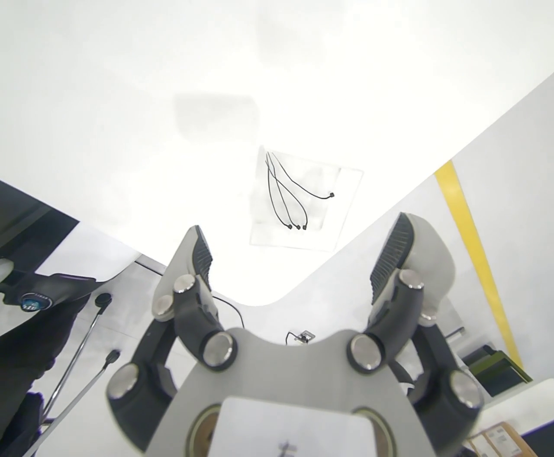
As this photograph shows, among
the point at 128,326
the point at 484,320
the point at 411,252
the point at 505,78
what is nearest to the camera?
the point at 411,252

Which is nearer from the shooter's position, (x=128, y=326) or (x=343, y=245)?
(x=343, y=245)

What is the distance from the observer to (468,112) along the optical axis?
213mm

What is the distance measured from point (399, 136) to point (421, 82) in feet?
0.165

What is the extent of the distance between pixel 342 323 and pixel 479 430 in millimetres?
833

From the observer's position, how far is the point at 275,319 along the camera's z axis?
1.287 metres

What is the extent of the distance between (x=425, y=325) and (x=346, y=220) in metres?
0.175

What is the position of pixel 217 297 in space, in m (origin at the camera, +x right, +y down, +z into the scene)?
(-0.448, 0.487, 1.121)

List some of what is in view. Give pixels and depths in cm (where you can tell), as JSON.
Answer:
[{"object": "clear sheet", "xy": [342, 208]}, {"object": "worktop", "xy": [130, 108], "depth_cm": 16.0}, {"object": "white table", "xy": [130, 86], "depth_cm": 15.4}]

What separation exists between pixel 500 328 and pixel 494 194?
1619mm

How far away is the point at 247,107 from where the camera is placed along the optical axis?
17.4cm

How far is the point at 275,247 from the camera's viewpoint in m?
0.243

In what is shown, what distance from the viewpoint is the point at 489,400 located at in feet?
3.071

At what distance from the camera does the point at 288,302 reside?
4.067 feet

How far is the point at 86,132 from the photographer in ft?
0.529

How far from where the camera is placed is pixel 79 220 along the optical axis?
0.189 metres

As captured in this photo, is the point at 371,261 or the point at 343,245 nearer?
the point at 343,245

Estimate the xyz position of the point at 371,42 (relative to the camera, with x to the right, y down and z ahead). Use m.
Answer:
(0.068, -0.151, 0.170)
